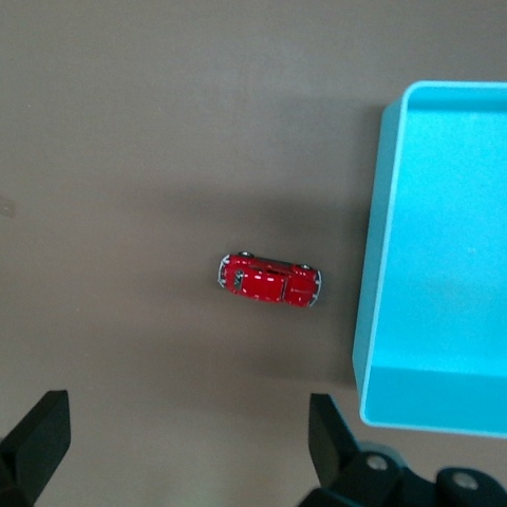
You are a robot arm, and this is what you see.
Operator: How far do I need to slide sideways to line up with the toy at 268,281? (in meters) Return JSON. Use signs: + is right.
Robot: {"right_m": 0.066}
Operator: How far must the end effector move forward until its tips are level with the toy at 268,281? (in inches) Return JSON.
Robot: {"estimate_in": 11.1}
